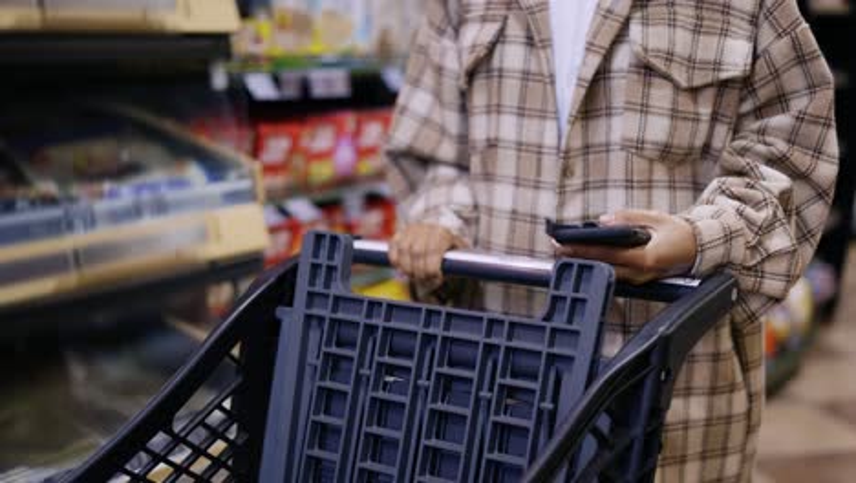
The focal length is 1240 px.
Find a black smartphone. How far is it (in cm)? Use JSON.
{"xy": [599, 235], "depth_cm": 169.1}
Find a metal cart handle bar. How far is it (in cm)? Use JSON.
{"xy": [518, 269], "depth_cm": 175.6}
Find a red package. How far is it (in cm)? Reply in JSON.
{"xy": [330, 149], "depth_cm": 285.9}
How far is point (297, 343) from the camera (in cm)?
177.0
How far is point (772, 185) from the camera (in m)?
1.825
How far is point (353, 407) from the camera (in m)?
1.736
